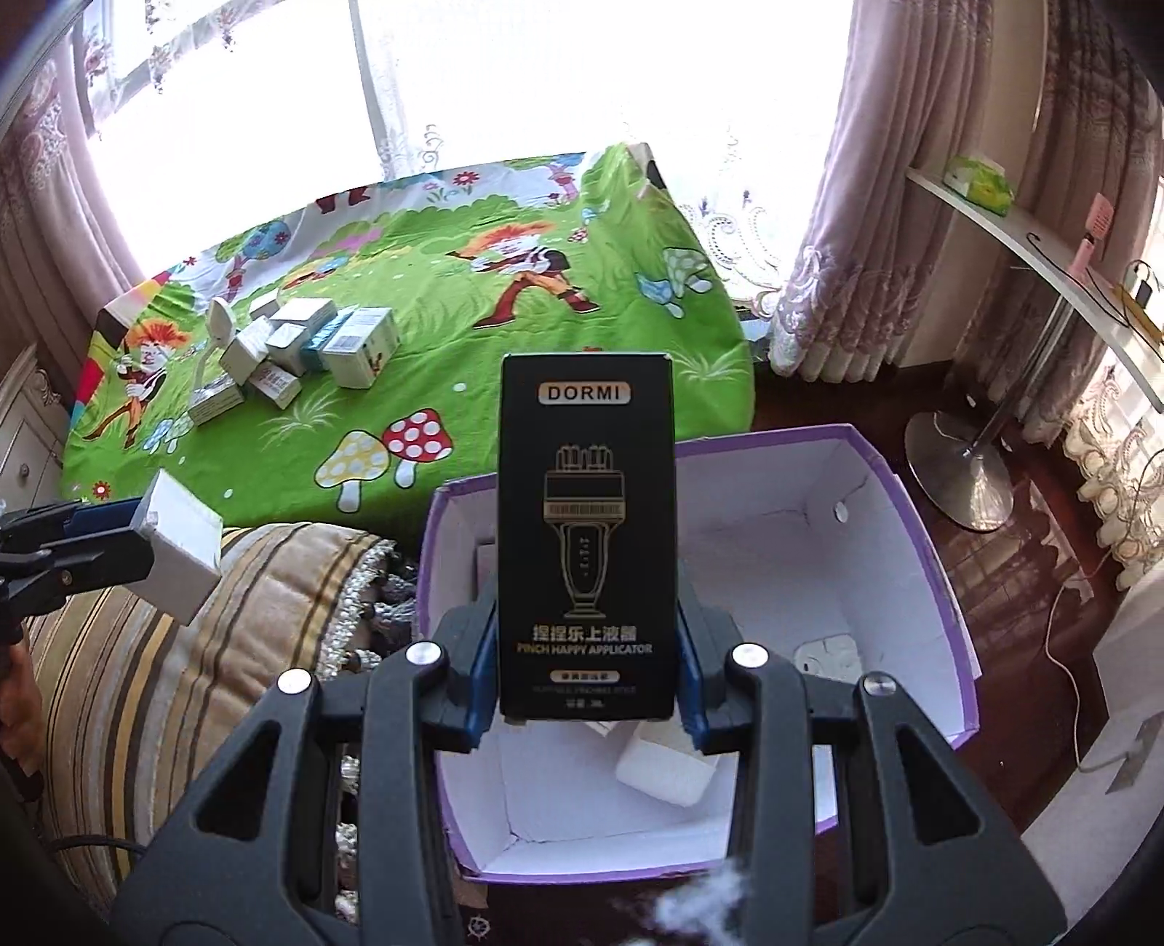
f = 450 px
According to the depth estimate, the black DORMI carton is 3in from the camera.
